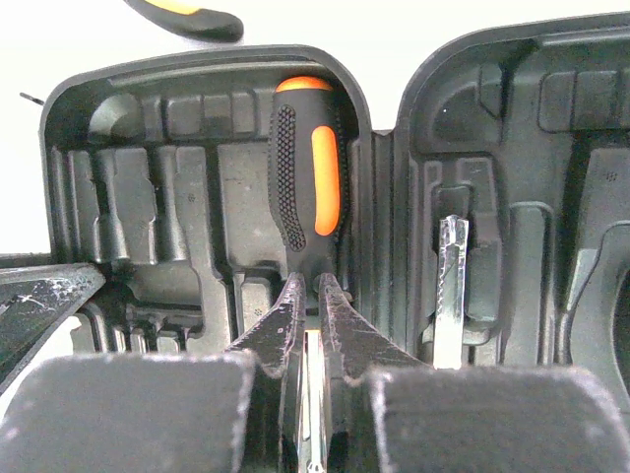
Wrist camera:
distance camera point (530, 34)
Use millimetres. 120
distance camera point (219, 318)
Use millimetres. 164
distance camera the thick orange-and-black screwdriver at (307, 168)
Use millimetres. 131
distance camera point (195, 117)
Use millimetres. 155
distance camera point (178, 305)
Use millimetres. 181
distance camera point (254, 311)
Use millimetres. 158
